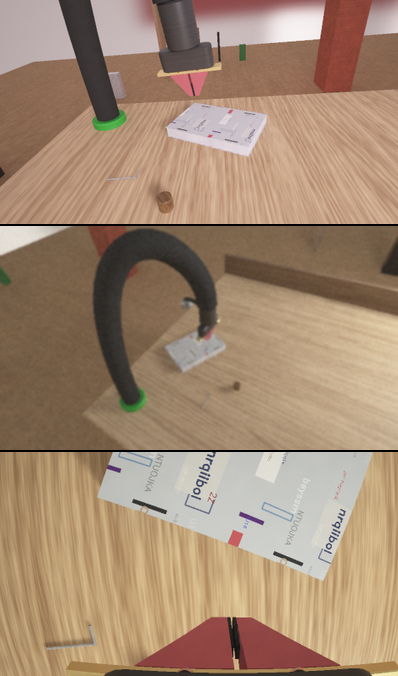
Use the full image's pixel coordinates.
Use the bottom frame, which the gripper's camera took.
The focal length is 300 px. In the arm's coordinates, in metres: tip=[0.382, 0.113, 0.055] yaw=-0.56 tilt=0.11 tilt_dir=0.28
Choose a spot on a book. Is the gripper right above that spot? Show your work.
Book: at (241, 466)
Where the gripper would land: (210, 562)
Gap right in the image ≈ 0.021 m
Gap up in the image ≈ 0.083 m
Image right, in the arm's axes = (cos(yaw), sin(yaw)) = (cos(-0.56), sin(-0.56)) = (0.847, -0.531)
Image up, in the arm's axes = (-sin(yaw), cos(yaw)) = (0.531, 0.847)
Move = gap right × image right + gap up × image up = 0.021 × (0.847, -0.531) + 0.083 × (0.531, 0.847) = (0.062, 0.059) m
New position = tip + move = (0.382, 0.113) + (0.062, 0.059) = (0.444, 0.172) m
Length of the move = √(0.062² + 0.059²) = 0.086 m
Lined up (within 0.02 m)? 0.086 ≥ 0.02, so no
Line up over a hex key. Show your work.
Hex key: at (79, 644)
Where the gripper would land: (210, 562)
Gap right in the image ≈ -0.132 m
Gap up in the image ≈ -0.083 m
Image right, in the arm's axes = (cos(yaw), sin(yaw)) = (cos(-0.56), sin(-0.56)) = (0.847, -0.531)
Image up, in the arm's axes = (-sin(yaw), cos(yaw)) = (0.531, 0.847)
Move = gap right × image right + gap up × image up = -0.132 × (0.847, -0.531) + (-0.083) × (0.531, 0.847) = (-0.156, 0.000) m
New position = tip + move = (0.382, 0.113) + (-0.156, 0.000) = (0.226, 0.113) m
Length of the move = √((-0.156)² + 0.000²) = 0.156 m
Already lined up (within 0.02 m)? 0.156 ≥ 0.02, so no
